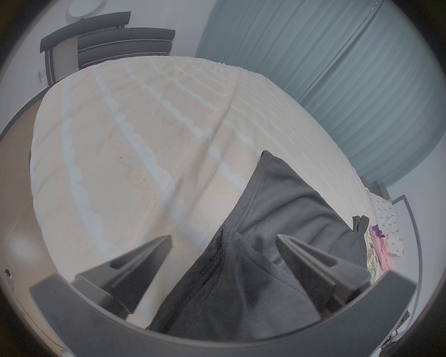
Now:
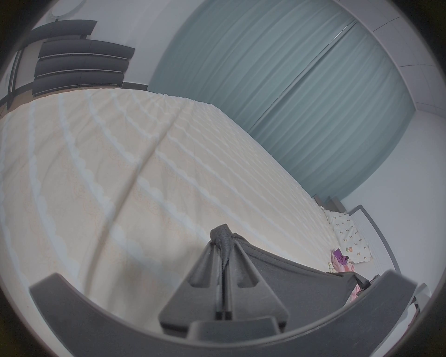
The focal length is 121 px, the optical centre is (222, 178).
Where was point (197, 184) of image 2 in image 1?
[266, 120]
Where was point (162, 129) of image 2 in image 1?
[233, 86]
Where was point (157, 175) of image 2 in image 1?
[240, 108]
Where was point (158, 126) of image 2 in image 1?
[229, 85]
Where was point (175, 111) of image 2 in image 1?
[235, 78]
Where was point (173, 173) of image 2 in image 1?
[250, 110]
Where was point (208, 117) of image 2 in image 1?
[260, 85]
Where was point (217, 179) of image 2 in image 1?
[278, 122]
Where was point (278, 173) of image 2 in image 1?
[326, 141]
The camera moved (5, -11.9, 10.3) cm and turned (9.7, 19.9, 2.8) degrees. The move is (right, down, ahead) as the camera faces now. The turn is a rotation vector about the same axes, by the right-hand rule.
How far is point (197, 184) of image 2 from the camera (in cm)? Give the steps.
Match in image 1: (266, 120)
Lens distortion: too large to triangulate
Depth by eye ≈ 23.9 cm
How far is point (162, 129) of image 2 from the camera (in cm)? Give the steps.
Match in image 1: (233, 86)
Lens distortion: too large to triangulate
Depth by eye ≈ 28.3 cm
